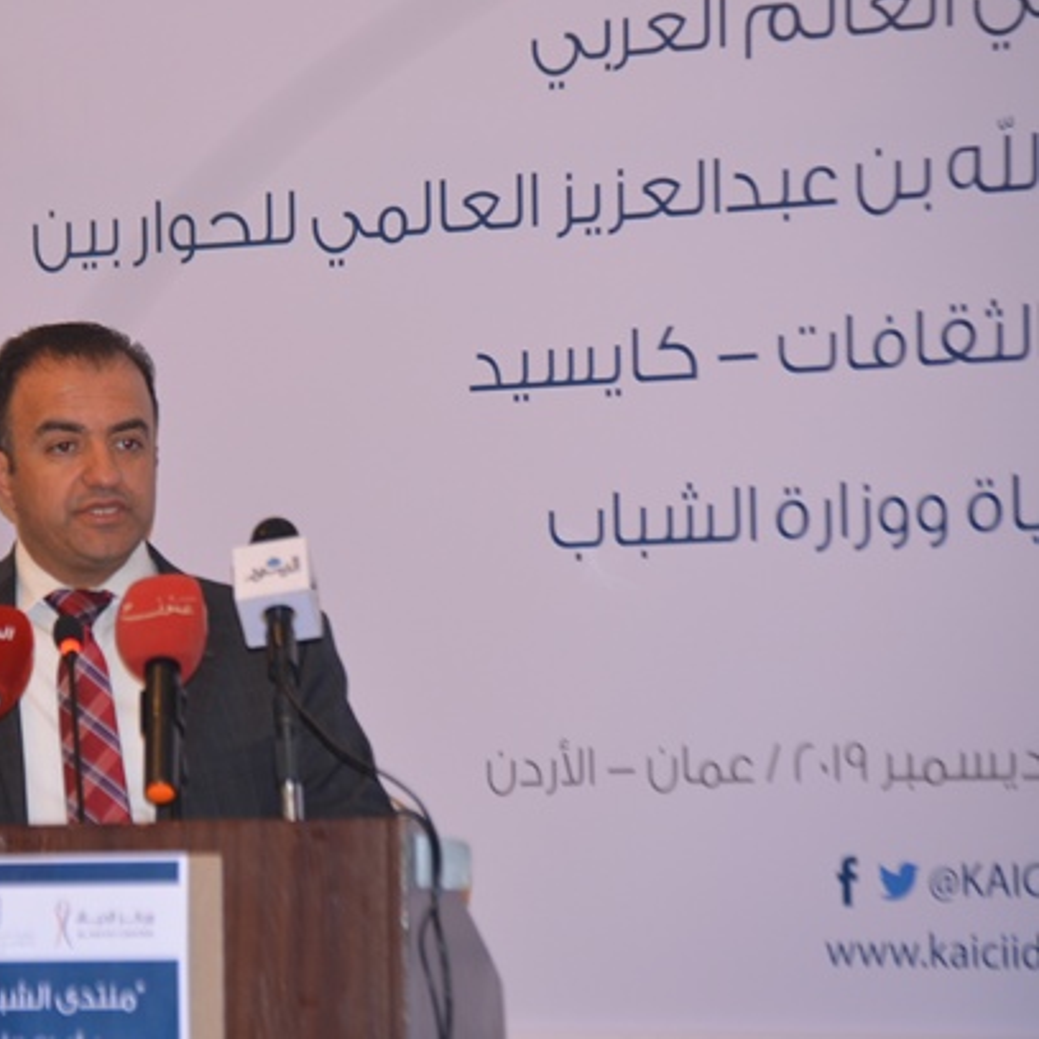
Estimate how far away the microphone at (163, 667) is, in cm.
660.0
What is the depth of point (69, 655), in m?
6.635
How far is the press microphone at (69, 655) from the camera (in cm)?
665.0
